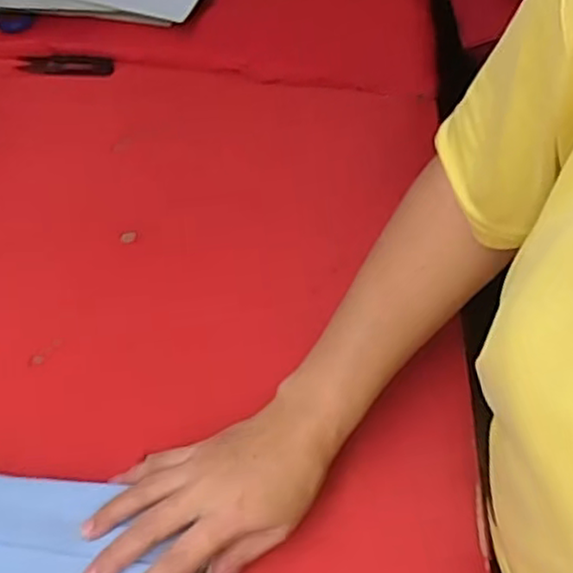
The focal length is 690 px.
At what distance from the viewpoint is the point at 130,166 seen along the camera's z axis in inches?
24.54

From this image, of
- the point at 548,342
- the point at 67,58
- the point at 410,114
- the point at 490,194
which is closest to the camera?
the point at 548,342

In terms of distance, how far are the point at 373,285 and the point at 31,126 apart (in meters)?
0.399

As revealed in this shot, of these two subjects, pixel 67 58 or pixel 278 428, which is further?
pixel 67 58

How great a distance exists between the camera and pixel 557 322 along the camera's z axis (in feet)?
0.858

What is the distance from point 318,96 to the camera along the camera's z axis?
2.055ft

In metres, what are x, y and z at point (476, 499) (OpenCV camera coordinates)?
(0.123, 0.138, 0.445)

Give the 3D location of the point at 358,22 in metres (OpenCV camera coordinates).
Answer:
(0.070, -0.259, 0.673)

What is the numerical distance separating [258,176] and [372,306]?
0.767 feet

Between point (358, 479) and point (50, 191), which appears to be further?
point (50, 191)

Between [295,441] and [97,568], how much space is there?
138mm

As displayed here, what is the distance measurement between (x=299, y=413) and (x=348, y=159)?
260mm

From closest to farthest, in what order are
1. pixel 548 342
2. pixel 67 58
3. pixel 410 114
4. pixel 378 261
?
pixel 548 342 → pixel 378 261 → pixel 410 114 → pixel 67 58

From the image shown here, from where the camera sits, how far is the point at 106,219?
613mm

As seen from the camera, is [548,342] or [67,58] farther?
[67,58]

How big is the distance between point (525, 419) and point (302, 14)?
51.7 cm

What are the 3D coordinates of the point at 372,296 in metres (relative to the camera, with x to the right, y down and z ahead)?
(0.053, 0.006, 0.422)

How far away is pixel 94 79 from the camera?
2.192 feet

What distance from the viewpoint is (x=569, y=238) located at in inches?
10.21

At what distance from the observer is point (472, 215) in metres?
0.396

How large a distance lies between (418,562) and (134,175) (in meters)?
0.398

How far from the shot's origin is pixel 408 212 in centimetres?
42.1

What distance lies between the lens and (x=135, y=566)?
0.413 meters
